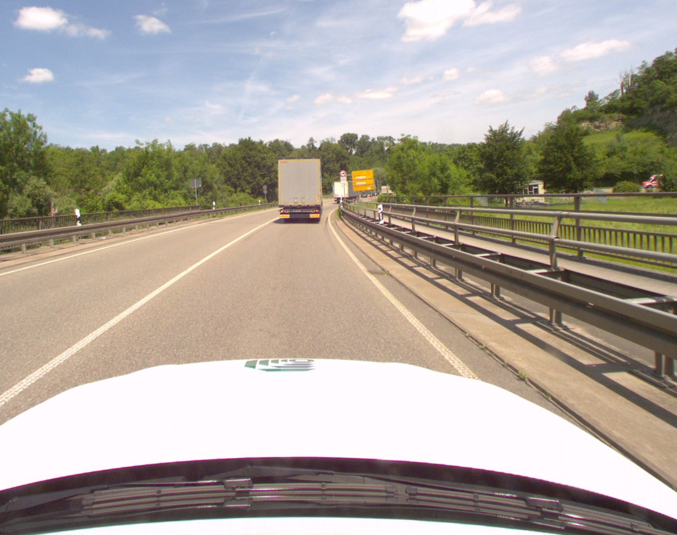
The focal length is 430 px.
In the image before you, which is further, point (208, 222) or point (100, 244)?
point (208, 222)

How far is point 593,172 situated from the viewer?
231ft

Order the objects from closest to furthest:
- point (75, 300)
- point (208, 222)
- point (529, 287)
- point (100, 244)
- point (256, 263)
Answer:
point (529, 287) → point (75, 300) → point (256, 263) → point (100, 244) → point (208, 222)

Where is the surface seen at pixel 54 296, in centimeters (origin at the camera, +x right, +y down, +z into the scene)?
(-456, 49, 643)

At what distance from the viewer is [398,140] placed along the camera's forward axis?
41895 mm

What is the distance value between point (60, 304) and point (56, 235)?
7.48 meters

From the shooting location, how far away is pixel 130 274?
8448 mm

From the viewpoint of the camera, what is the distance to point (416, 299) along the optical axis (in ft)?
22.0

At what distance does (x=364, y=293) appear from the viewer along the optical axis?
6998mm

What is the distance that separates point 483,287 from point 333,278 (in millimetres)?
2664

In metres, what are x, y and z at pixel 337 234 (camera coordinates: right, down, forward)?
(-0.12, -1.35, 17.67)

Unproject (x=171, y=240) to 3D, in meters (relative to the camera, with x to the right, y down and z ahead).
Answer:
(-6.22, -0.93, 15.19)

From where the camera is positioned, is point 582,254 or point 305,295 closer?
point 305,295

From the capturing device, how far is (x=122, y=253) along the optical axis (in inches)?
455

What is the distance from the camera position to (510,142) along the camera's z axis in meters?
67.8

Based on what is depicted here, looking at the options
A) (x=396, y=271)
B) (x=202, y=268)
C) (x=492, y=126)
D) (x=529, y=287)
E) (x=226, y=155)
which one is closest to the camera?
(x=529, y=287)

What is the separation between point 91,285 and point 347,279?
470 cm

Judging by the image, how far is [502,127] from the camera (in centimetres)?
6985

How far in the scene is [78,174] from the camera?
6330 cm

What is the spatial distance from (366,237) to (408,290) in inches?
327

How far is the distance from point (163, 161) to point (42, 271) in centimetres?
2620

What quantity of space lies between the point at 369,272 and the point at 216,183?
38.6 meters

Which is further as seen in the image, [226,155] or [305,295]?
[226,155]
